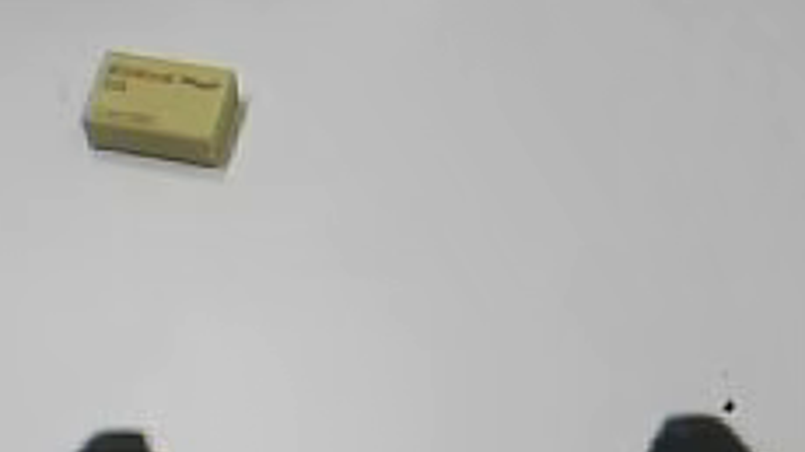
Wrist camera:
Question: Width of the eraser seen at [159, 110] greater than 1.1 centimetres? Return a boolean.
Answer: True

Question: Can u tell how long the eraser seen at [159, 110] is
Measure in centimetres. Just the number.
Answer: 3.2

